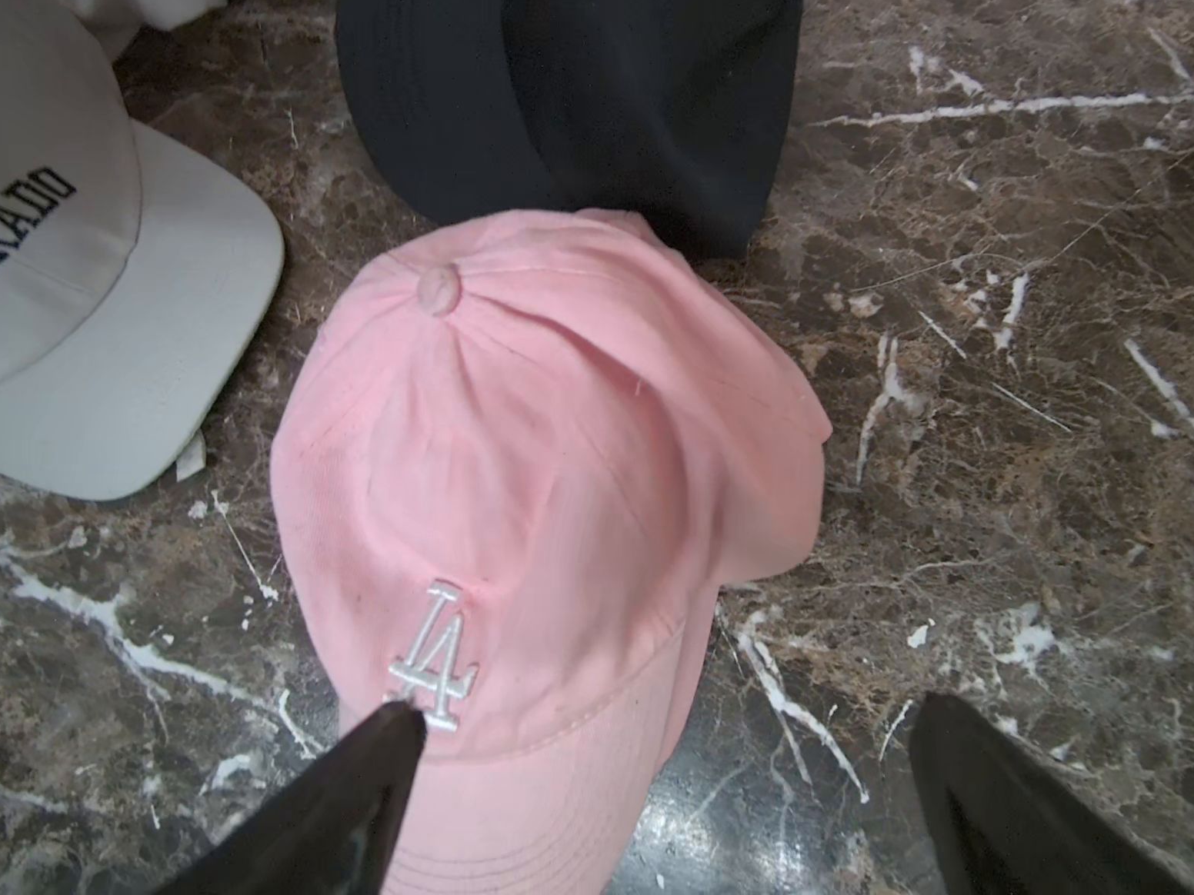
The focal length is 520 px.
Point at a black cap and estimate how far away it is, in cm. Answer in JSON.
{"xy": [481, 92], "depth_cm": 24.9}
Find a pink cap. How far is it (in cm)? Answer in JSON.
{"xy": [547, 447], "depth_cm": 15.9}
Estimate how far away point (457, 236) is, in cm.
17.3
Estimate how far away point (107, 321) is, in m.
0.258
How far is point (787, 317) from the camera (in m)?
0.259
